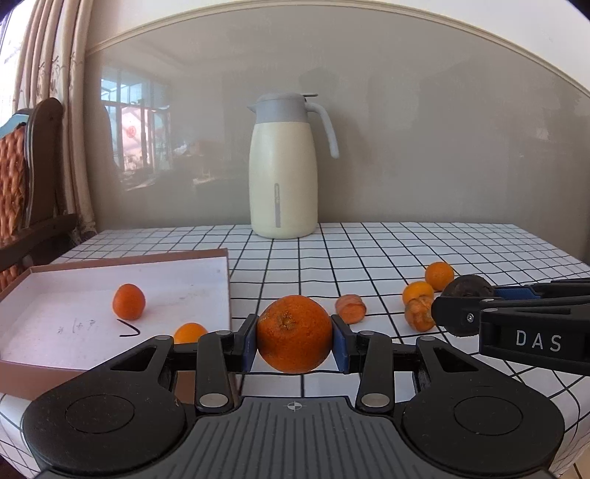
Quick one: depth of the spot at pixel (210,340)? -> 9.3 cm
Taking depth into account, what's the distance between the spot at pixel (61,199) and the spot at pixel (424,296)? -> 85.2 cm
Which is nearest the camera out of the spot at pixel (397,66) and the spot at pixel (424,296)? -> the spot at pixel (424,296)
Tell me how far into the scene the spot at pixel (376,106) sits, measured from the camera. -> 54.3 cm
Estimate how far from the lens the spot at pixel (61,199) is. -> 54.9 cm
